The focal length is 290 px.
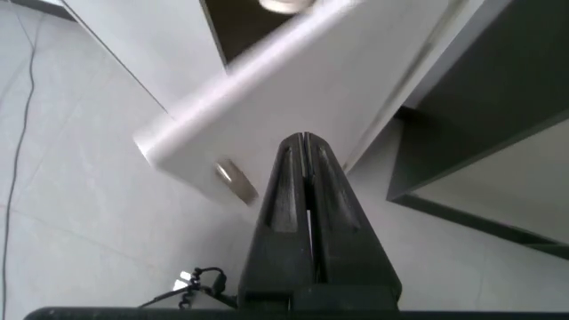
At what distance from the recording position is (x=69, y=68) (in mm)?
1153

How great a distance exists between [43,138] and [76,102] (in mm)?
175

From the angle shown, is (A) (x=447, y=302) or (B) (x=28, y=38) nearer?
(A) (x=447, y=302)

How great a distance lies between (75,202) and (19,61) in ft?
2.242

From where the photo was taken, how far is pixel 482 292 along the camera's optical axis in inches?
32.67

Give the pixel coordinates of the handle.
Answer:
[233,178]

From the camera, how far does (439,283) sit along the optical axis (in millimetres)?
844

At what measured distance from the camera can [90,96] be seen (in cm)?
111.1

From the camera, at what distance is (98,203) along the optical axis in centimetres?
99.2

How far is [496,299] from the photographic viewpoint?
82.5 cm

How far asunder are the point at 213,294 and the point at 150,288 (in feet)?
0.748

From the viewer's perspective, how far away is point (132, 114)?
3.512 ft

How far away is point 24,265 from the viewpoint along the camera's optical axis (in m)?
0.962

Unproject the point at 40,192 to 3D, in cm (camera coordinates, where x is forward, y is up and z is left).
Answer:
(101.8, -11.7, 84.8)

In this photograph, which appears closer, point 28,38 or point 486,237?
point 486,237

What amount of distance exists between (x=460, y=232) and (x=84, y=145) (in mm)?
1298

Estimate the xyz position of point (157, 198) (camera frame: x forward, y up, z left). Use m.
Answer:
(0.974, -0.132, 0.415)
